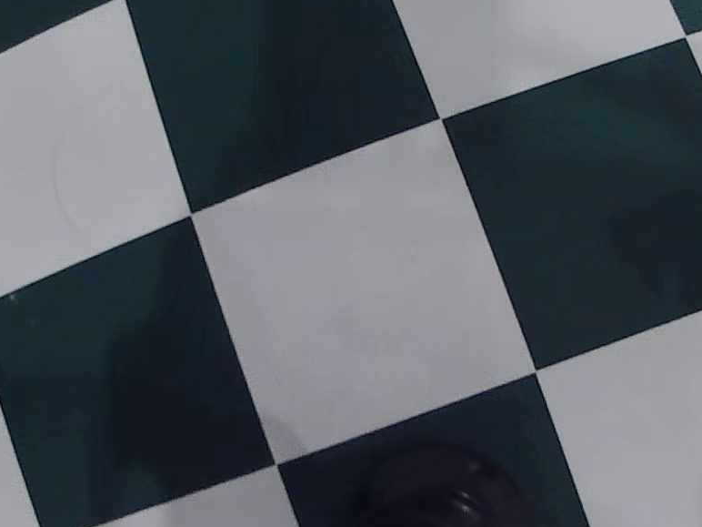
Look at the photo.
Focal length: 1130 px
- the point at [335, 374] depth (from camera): 151mm
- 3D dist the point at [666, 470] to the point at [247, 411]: 57mm
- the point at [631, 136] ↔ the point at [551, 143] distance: 11mm
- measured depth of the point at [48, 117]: 162mm
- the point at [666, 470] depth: 143mm
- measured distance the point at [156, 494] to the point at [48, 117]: 58mm
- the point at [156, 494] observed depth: 152mm
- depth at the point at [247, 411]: 152mm
